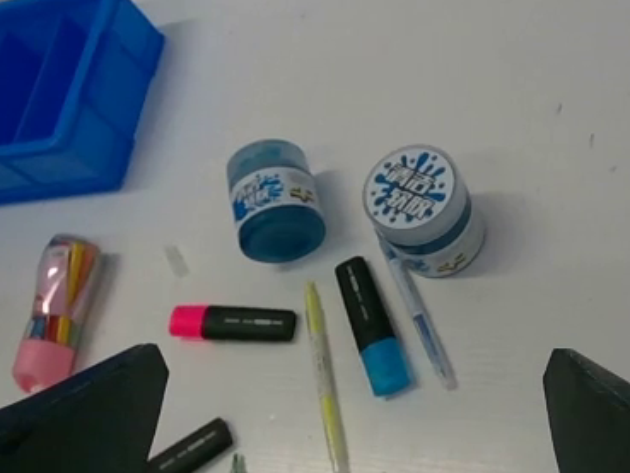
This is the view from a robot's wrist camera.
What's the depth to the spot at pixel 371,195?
427 millimeters
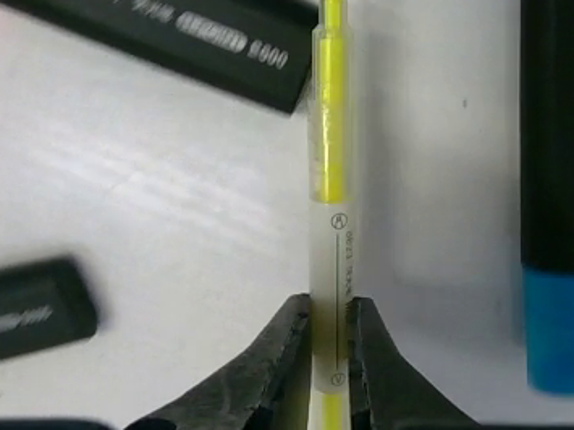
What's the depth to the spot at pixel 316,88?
125 millimeters
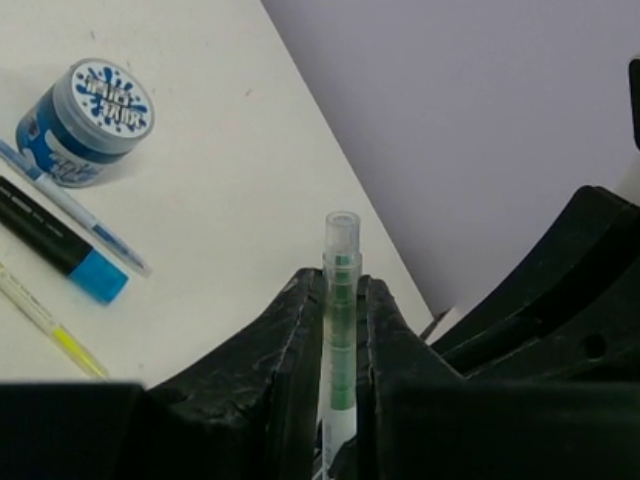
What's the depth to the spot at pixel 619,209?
187 millimeters
